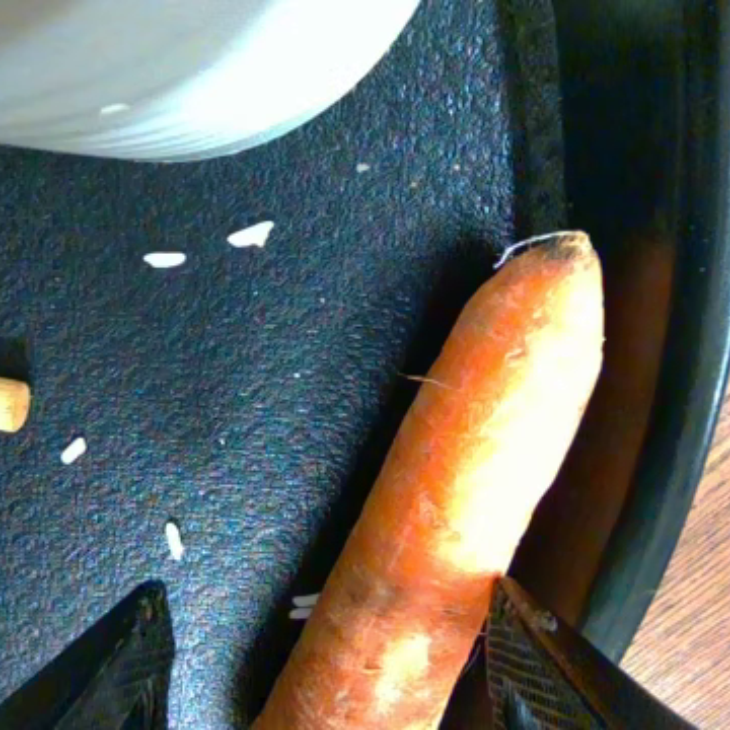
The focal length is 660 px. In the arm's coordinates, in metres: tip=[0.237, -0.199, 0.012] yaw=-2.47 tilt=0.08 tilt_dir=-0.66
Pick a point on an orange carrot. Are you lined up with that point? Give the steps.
Orange carrot: at (463, 477)
Going straight down, the gripper lands at: (327, 566)
Error right in the picture ~ 0.018 m
Error up in the picture ~ 0.020 m
Picture right, in the arm's axes = (cos(yaw), sin(yaw)) = (cos(-2.47), sin(-2.47)) = (-0.783, -0.622)
Picture up, in the arm's axes = (-sin(yaw), cos(yaw)) = (0.622, -0.783)
Move = error right * picture right + error up * picture up = 0.018 * (-0.783, -0.622) + 0.020 * (0.622, -0.783) = (-0.002, -0.027) m
New position = tip + move = (0.237, -0.199) + (-0.002, -0.027) = (0.235, -0.226) m
Distance to move = sqrt((-0.002)**2 + (-0.027)**2) = 0.027 m
Lined up (within 0.02 m)? 0.027 >= 0.02, so no
